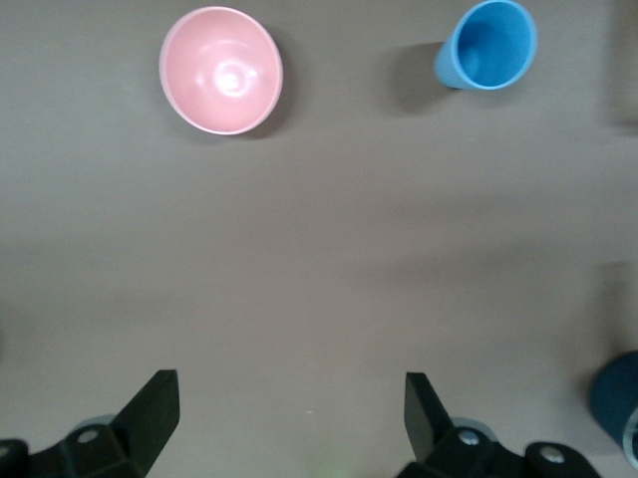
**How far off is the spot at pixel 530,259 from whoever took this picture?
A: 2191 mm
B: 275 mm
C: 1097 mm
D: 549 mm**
D: 549 mm

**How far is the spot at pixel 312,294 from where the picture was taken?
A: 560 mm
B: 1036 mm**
A: 560 mm

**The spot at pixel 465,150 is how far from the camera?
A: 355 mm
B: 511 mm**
B: 511 mm

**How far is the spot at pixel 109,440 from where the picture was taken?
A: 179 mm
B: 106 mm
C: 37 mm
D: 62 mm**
B: 106 mm

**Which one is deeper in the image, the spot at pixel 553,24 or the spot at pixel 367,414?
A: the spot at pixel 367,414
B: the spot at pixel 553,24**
A: the spot at pixel 367,414

